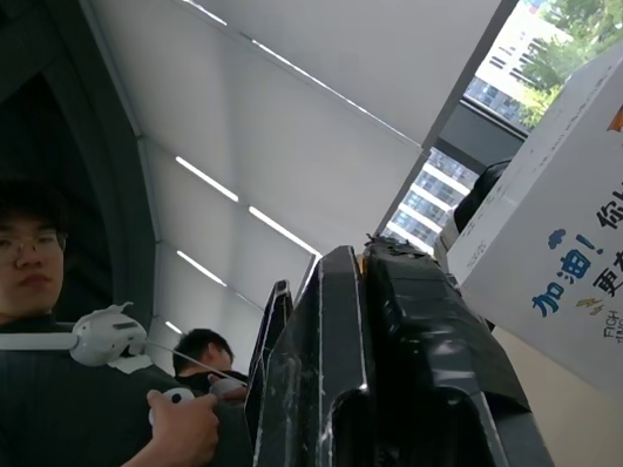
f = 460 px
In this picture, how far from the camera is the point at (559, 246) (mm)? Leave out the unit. 237
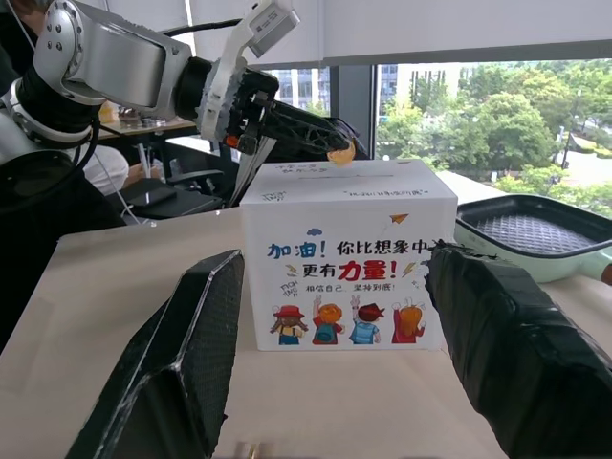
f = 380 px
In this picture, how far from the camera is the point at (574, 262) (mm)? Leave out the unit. 378
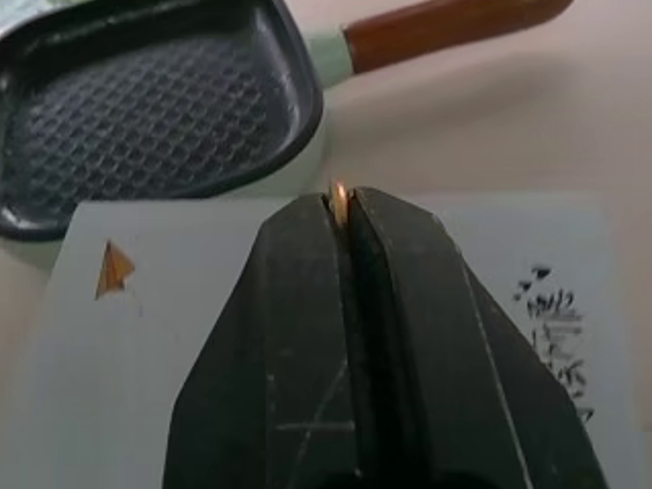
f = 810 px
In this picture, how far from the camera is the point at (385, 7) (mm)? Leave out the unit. 450
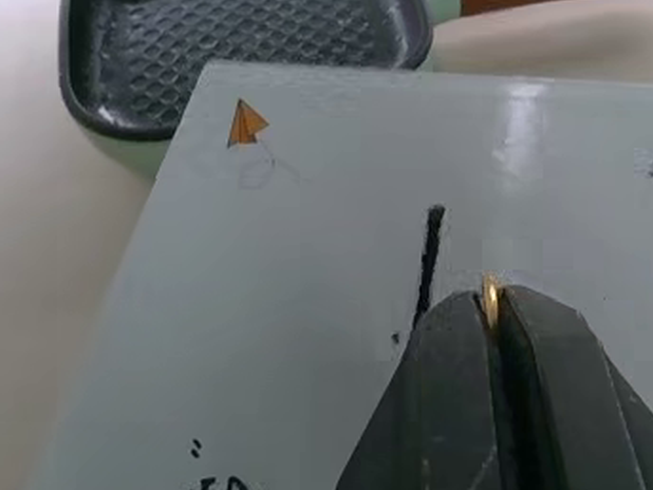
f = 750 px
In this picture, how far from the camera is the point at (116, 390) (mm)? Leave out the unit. 143
